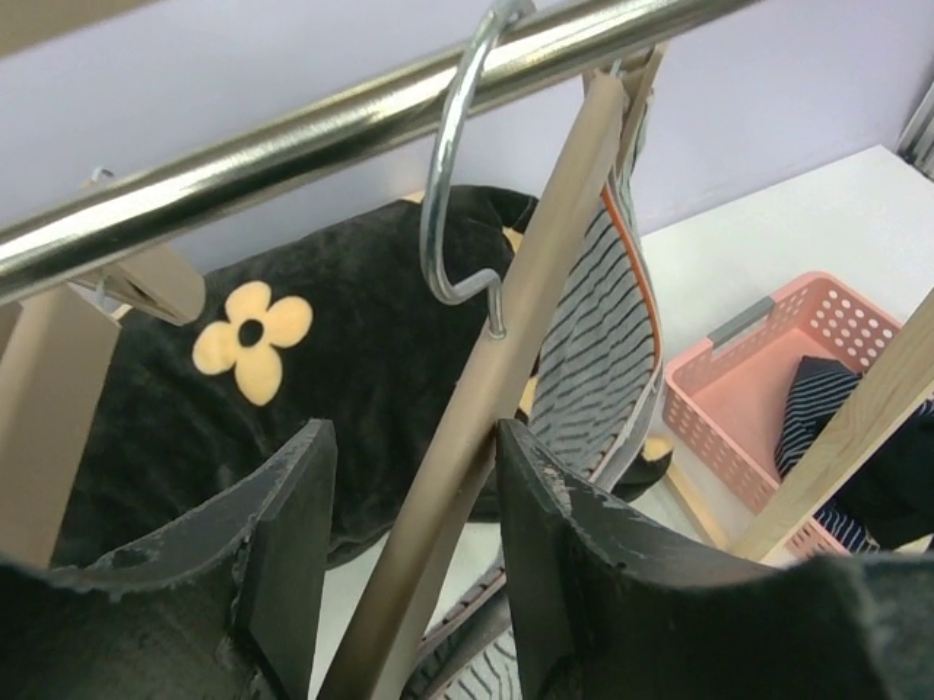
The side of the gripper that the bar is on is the right.
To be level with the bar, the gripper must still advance 0.3 inches.
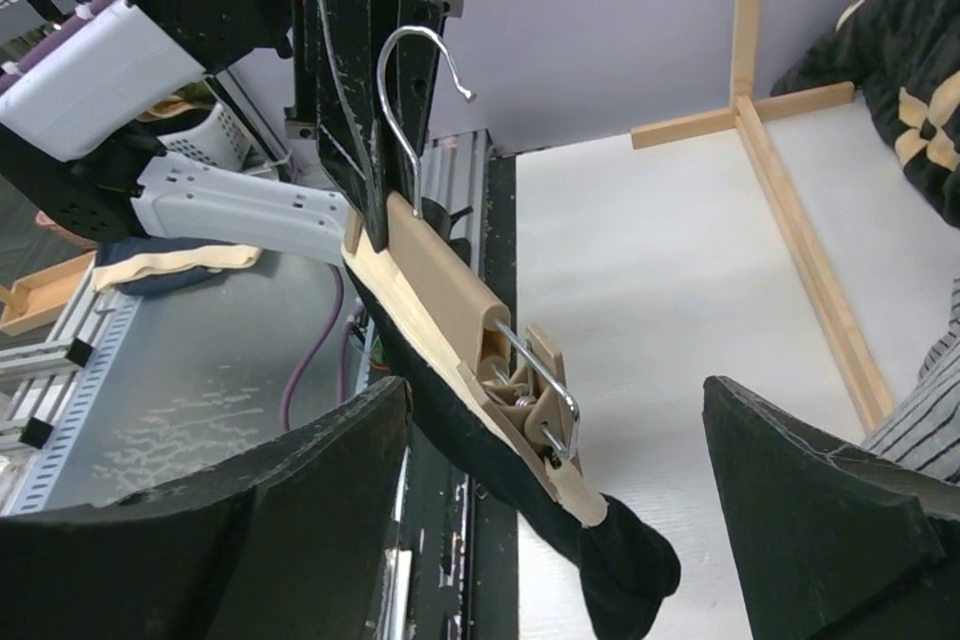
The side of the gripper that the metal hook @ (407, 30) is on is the left.
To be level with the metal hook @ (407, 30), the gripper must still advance 7.5 inches.
